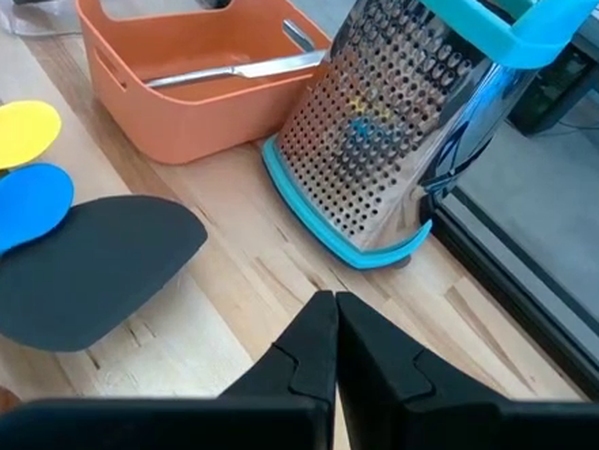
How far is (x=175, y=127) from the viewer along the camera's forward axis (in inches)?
12.57

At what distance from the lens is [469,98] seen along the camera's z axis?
25.6cm

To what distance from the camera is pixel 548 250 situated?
1.990 meters

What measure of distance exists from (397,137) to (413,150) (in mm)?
14

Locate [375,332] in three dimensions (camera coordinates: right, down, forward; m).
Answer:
(0.014, 0.019, 0.079)

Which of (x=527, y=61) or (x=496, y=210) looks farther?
(x=496, y=210)

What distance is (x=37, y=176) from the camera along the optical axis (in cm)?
28.8

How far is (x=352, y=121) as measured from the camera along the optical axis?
1.023 feet

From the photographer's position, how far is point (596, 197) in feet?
7.944

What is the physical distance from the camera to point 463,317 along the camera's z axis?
14.96 inches

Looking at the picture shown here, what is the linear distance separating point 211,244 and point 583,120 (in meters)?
3.275

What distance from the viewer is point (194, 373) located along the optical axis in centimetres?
27.2

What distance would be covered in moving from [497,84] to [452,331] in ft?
0.663

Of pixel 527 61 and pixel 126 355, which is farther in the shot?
pixel 126 355

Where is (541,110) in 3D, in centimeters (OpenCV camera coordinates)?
(136.9, -64.5, 252.3)

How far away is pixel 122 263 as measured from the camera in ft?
0.870

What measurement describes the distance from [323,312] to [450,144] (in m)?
0.227

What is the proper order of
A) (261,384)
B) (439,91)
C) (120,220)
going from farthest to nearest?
(120,220) → (439,91) → (261,384)

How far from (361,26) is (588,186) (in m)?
2.686

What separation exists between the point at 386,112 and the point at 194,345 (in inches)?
7.72

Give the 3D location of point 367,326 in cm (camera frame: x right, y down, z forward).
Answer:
(1.3, 1.9, 8.2)

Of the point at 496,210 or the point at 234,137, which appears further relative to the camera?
the point at 496,210

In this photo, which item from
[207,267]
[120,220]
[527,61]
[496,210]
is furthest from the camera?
[496,210]
